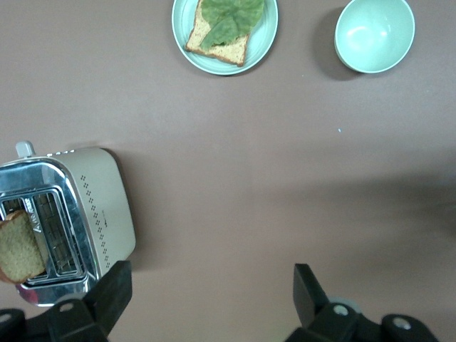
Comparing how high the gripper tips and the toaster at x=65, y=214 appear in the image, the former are lower.
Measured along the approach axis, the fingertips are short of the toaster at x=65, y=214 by 26.4 cm.
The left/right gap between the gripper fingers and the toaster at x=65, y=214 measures 24.9 cm to the left.
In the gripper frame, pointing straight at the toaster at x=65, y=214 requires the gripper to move down.
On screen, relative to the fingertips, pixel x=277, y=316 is lower.
